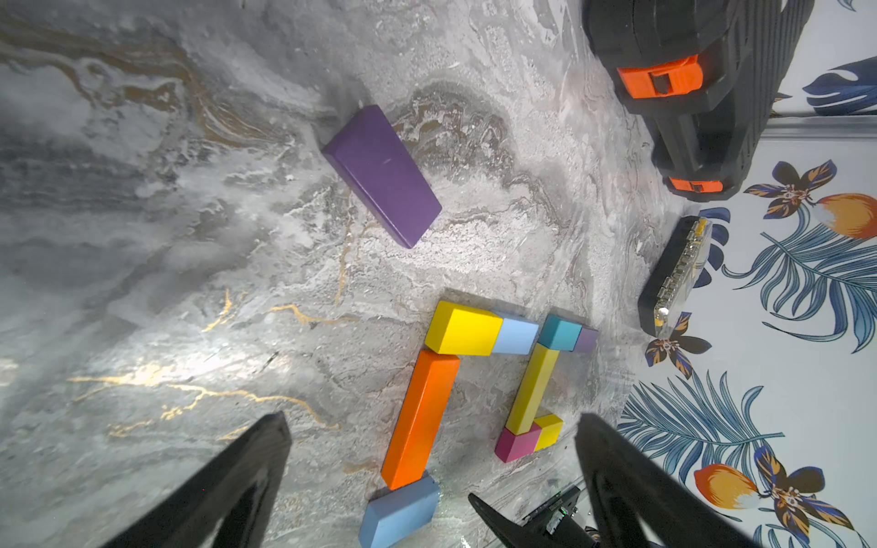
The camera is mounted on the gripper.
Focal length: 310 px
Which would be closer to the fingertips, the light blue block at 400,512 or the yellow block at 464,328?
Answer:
the yellow block
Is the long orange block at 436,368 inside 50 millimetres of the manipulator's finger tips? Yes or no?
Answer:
no
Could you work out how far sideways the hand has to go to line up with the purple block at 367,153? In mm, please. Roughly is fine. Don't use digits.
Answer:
twenty-eight millimetres left
